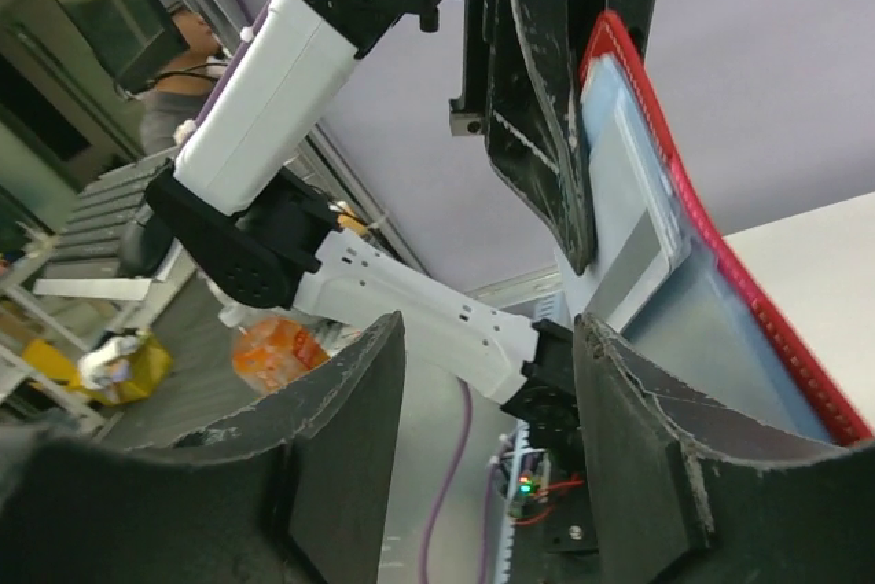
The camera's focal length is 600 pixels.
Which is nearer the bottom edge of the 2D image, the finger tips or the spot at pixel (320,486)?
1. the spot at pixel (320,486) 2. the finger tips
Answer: 1
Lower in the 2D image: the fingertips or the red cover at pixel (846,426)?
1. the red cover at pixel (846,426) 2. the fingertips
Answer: 1
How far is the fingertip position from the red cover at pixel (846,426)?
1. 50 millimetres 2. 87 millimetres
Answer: 2
